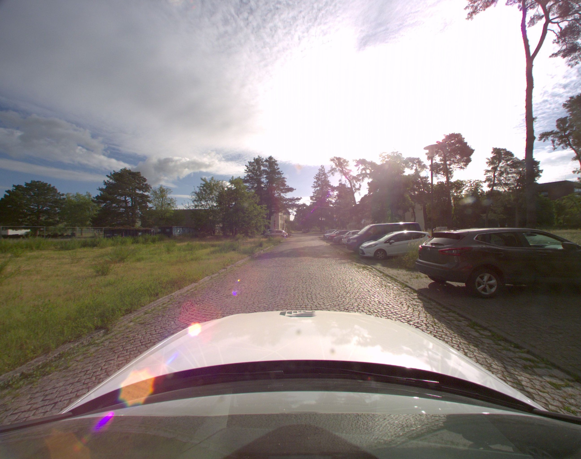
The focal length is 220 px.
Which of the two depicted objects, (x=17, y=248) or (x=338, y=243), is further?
(x=338, y=243)

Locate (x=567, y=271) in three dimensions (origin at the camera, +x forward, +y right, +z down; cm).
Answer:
(490, 614, 96)

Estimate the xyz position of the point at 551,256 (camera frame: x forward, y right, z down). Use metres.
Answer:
(4.96, 5.86, 0.65)

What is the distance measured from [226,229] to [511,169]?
219 ft

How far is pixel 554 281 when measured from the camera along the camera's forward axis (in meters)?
4.95

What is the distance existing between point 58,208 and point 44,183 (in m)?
9.75

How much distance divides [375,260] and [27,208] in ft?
302

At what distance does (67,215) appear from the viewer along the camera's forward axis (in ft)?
205

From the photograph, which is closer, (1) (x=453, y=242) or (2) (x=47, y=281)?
(1) (x=453, y=242)

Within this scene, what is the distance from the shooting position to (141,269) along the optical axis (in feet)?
27.8

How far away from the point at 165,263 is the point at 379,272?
9226 mm

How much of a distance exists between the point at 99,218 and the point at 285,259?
6419 centimetres

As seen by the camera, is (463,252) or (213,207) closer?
(463,252)

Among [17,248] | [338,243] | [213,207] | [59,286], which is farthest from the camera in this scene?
[213,207]

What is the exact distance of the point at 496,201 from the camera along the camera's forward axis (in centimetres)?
5611

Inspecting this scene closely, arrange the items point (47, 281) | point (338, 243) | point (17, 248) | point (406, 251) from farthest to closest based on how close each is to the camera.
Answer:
point (338, 243), point (17, 248), point (406, 251), point (47, 281)

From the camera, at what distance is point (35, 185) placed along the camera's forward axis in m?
63.6

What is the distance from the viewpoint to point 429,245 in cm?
585

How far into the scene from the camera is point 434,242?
5.68 metres

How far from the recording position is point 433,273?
5606 mm

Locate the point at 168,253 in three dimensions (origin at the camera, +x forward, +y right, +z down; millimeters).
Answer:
(13110, -7616, 1512)

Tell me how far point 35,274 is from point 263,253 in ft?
32.8

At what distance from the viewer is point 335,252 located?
1533 cm
